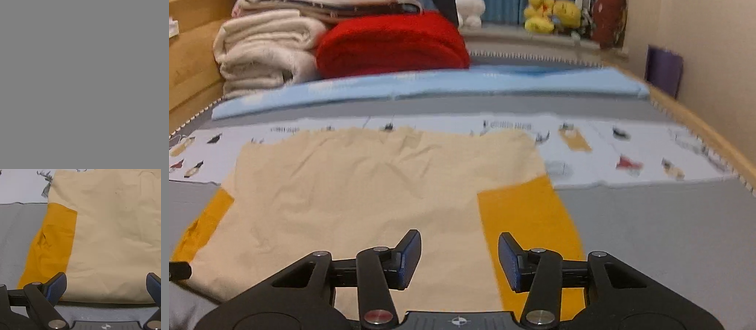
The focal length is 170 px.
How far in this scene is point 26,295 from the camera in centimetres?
9.0

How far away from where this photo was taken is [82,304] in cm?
24.6

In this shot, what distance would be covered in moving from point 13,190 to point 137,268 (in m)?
0.45

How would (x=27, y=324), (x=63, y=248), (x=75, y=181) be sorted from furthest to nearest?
(x=75, y=181)
(x=63, y=248)
(x=27, y=324)

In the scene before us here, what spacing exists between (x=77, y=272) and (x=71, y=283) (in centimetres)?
2.1

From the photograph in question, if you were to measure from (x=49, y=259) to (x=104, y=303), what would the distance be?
0.11 metres

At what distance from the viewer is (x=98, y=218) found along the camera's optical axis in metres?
0.31

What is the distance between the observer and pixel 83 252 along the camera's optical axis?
0.888 ft

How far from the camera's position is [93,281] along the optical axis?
238 mm

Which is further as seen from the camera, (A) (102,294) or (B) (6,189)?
(B) (6,189)

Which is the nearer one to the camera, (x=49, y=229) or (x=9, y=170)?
(x=49, y=229)

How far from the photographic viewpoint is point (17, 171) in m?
0.60

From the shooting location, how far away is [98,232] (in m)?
0.29

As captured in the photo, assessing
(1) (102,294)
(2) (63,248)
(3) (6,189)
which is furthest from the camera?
(3) (6,189)

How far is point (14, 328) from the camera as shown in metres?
0.06

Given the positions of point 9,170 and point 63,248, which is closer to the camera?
point 63,248

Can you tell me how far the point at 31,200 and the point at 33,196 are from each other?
0.65 inches

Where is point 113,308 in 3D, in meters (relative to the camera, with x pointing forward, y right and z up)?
(0.236, 0.046, -0.089)

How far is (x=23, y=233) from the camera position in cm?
35.8

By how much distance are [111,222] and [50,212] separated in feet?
0.40

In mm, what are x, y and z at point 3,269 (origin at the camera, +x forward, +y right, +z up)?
(298, -149, -39)

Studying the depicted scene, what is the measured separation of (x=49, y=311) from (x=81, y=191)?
1.082 ft

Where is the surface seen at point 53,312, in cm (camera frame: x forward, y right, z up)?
(7.3, -1.3, -2.9)
